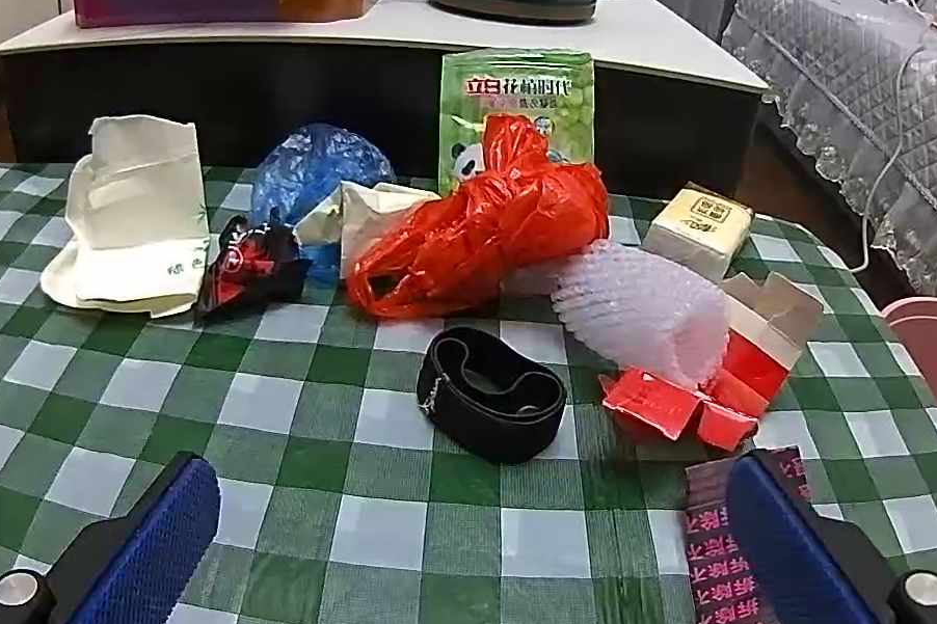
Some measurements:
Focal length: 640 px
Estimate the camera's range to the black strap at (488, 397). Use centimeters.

25.3 centimetres

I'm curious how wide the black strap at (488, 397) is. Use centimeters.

6.1 centimetres

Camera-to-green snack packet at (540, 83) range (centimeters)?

38.9 centimetres

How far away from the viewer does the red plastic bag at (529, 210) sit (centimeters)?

29.5 centimetres

